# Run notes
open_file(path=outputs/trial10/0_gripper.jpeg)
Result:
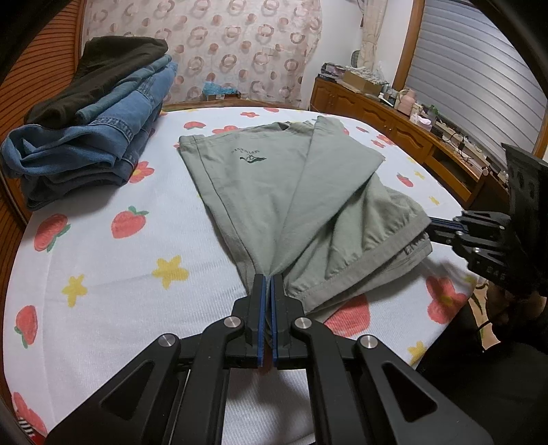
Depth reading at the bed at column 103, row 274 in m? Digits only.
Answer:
0.109
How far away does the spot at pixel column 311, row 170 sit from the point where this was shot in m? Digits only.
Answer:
0.208
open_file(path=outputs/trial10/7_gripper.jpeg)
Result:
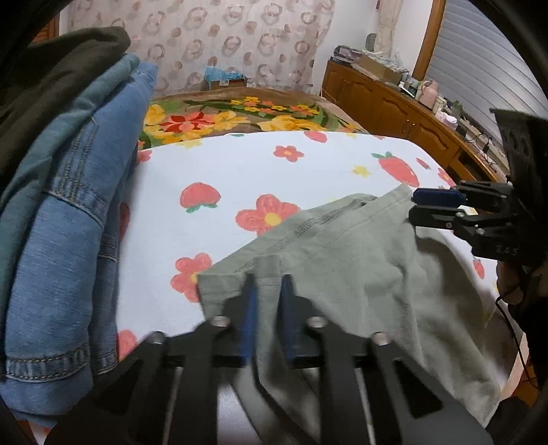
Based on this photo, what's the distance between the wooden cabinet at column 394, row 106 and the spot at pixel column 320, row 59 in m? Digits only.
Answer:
0.905
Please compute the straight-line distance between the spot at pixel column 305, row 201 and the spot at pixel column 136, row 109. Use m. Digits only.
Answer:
0.158
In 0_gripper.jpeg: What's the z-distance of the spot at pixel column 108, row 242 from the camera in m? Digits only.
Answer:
0.127
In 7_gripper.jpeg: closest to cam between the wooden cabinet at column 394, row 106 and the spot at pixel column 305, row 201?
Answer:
spot at pixel column 305, row 201
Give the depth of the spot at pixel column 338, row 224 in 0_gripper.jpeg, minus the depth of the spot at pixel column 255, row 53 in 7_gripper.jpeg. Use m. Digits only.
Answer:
-1.158
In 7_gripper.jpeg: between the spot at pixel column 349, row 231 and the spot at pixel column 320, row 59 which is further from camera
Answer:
spot at pixel column 320, row 59
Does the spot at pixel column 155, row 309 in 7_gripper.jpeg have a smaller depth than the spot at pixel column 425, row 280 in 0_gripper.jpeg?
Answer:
Yes
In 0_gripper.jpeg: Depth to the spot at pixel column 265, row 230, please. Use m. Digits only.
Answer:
0.156
